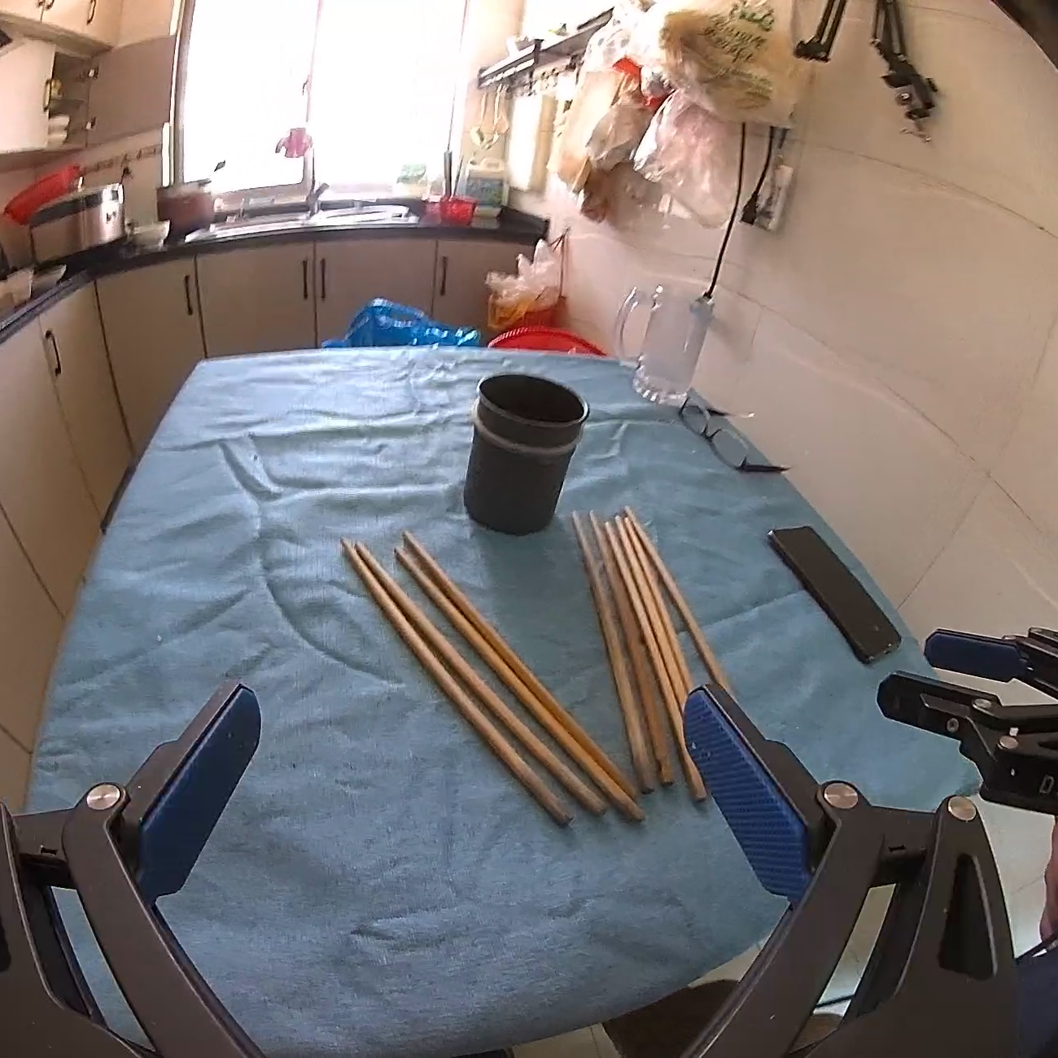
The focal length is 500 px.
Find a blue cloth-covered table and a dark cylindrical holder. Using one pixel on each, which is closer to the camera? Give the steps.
Blue cloth-covered table: at (315, 880), depth ~ 18.3 cm
Dark cylindrical holder: at (524, 452), depth ~ 33.1 cm
Comparison: 18.3 < 33.1
Closer to the camera: blue cloth-covered table
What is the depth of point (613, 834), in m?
0.215
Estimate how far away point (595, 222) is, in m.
1.064
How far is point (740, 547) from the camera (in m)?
0.408
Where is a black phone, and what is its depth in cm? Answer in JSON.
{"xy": [833, 592], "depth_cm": 36.3}
